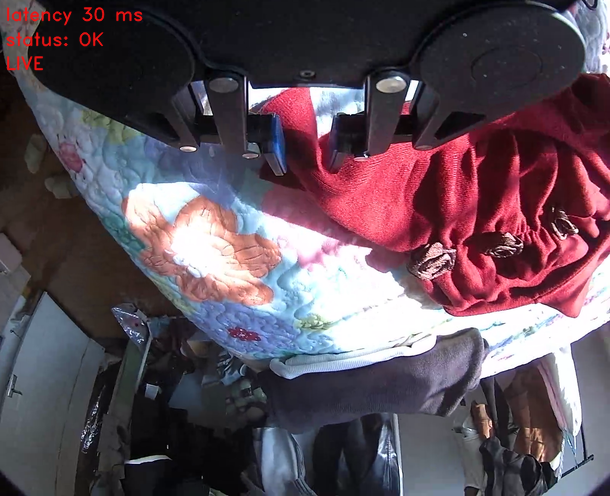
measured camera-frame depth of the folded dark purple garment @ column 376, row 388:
0.391 m
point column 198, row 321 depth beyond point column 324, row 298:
0.064 m
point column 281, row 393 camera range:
0.432 m
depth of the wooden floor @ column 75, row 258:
1.303 m
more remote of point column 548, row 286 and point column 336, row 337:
point column 336, row 337
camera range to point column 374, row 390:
0.392 m
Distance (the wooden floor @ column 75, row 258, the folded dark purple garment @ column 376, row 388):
1.772 m
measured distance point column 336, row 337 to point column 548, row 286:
0.311 m
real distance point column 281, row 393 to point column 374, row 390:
0.158 m
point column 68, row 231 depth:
1.157 m
